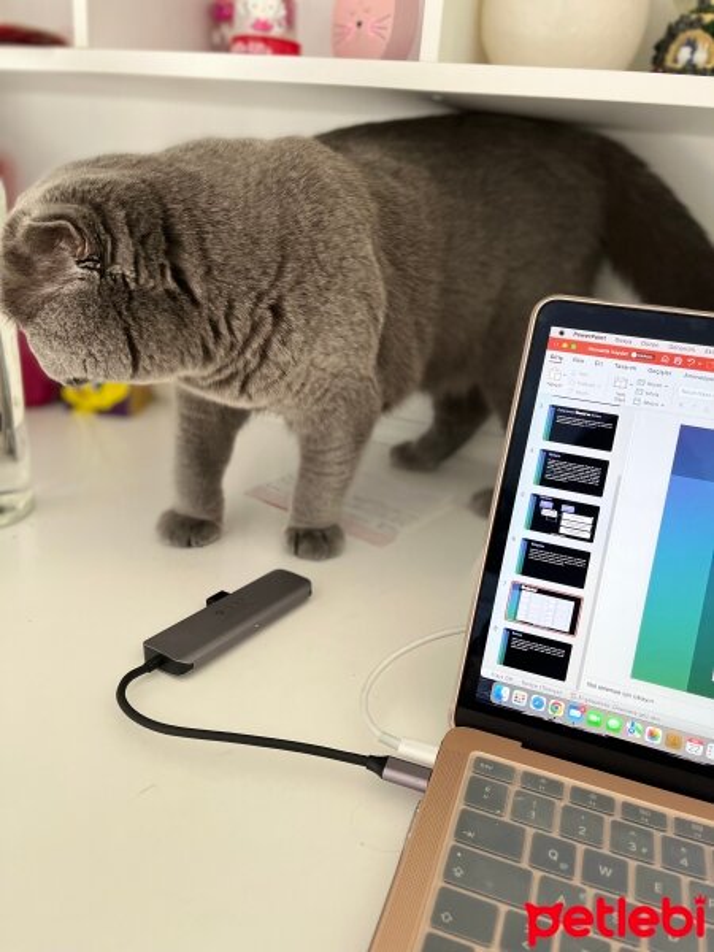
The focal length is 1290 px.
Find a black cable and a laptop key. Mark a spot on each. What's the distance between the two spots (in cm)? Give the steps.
Black cable: at (237, 738), depth ≈ 48.4 cm
Laptop key: at (487, 876), depth ≈ 42.4 cm
Offset in the image plane ≈ 9.4 cm
Depth offset = 48.4 - 42.4 = 6.0 cm
Distance = √(offset in the image plane² + depth offset²) = √(9.4² + 6.0²) = 11.2 cm
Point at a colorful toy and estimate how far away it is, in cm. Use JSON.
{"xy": [107, 399], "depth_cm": 81.5}
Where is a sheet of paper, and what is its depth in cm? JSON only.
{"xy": [372, 505], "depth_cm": 70.9}
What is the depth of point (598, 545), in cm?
47.3
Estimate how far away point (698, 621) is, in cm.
46.1
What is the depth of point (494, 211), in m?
0.706
